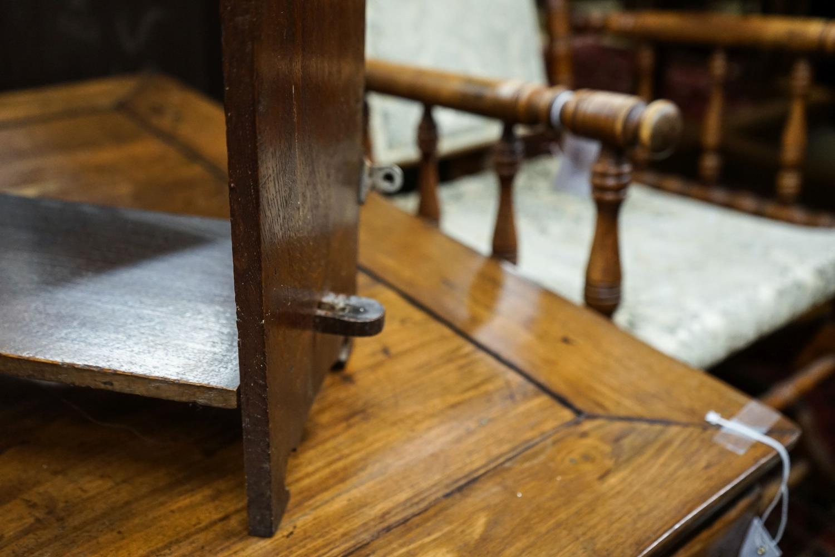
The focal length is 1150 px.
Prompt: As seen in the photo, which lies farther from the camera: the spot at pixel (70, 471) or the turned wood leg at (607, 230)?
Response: turned wood leg at (607, 230)

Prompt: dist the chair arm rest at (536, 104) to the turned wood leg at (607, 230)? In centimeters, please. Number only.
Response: 13.7

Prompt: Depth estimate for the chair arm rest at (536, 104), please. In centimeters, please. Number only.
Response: 108.3

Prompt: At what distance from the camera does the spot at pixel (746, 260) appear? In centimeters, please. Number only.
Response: 131.7

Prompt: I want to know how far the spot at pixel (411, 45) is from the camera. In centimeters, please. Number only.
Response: 148.3

